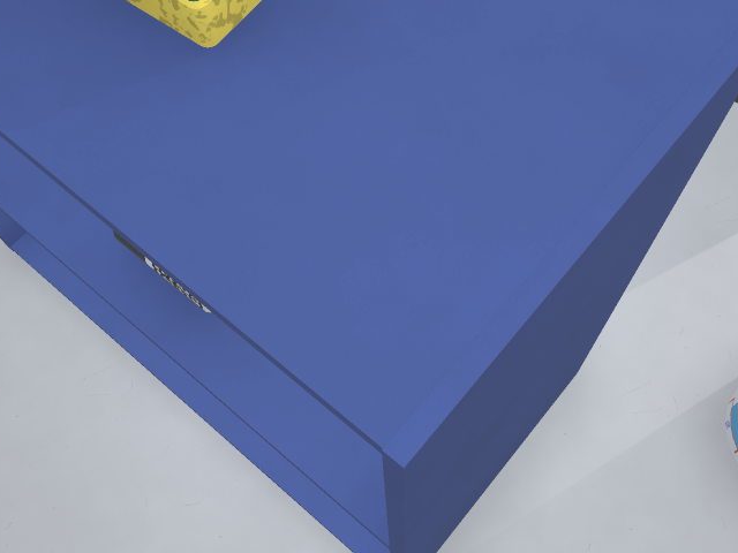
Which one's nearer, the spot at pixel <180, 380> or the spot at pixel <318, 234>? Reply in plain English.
Closer: the spot at pixel <318, 234>
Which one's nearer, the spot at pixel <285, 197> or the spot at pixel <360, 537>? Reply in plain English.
Closer: the spot at pixel <285, 197>
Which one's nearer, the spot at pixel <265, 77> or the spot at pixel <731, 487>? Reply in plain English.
Closer: the spot at pixel <265, 77>
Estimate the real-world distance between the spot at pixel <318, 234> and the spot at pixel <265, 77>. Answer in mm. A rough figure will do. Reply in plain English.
About 56 mm, straight-line.
